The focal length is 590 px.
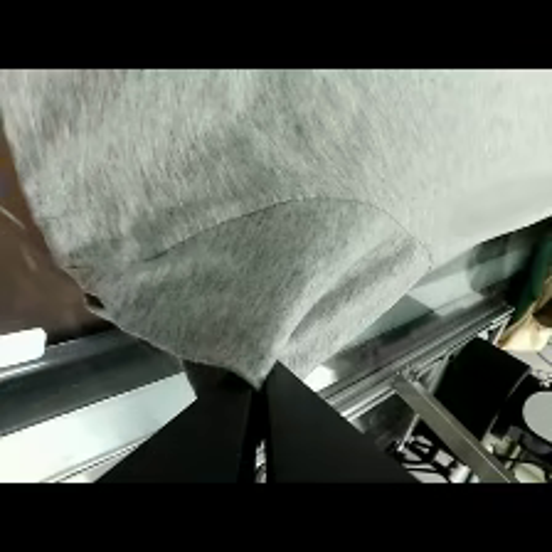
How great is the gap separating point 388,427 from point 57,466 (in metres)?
0.456

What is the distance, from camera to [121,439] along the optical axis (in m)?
0.302

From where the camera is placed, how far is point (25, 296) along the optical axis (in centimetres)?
22.2

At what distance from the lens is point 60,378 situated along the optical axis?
253mm

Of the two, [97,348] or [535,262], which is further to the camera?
[535,262]

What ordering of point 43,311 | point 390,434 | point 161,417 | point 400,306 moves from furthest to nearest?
point 390,434 → point 400,306 → point 161,417 → point 43,311

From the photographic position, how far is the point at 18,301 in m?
0.221

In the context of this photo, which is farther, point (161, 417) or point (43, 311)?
point (161, 417)

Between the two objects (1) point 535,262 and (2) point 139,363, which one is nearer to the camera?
(2) point 139,363

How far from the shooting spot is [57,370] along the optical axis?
250 millimetres

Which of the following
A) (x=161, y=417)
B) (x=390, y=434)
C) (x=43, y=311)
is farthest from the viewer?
(x=390, y=434)

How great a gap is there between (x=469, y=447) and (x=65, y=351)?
1.221ft

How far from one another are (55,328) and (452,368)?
54.8 centimetres

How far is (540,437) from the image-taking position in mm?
620

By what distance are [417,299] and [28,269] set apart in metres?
0.399

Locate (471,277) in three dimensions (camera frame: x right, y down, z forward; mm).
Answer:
(234, -9, 645)

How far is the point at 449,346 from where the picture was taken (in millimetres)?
655

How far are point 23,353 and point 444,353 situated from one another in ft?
1.686

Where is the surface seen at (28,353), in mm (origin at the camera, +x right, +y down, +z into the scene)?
(-91, 27, 235)

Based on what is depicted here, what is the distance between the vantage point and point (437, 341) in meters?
0.649

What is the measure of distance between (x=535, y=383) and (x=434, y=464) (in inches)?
6.44

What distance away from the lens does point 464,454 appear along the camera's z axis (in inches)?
19.40

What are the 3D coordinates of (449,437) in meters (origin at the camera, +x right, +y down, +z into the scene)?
(0.165, 0.130, 0.507)
